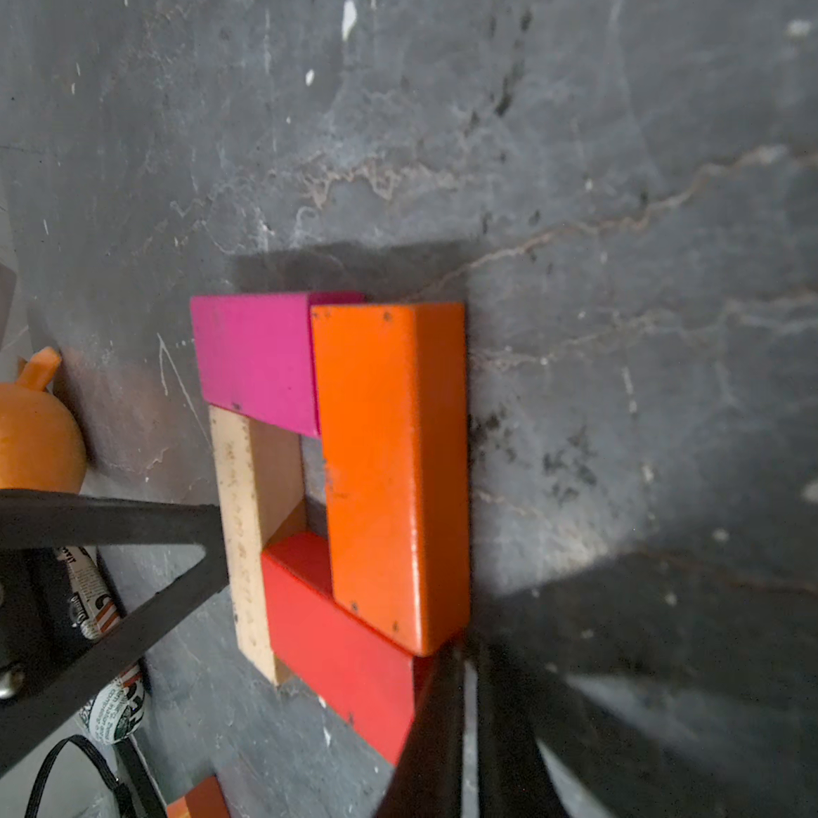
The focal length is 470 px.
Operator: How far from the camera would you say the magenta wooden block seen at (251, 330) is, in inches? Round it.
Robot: 4
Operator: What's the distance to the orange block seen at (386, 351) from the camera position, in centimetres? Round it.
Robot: 8
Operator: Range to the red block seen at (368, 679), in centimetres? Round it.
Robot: 10
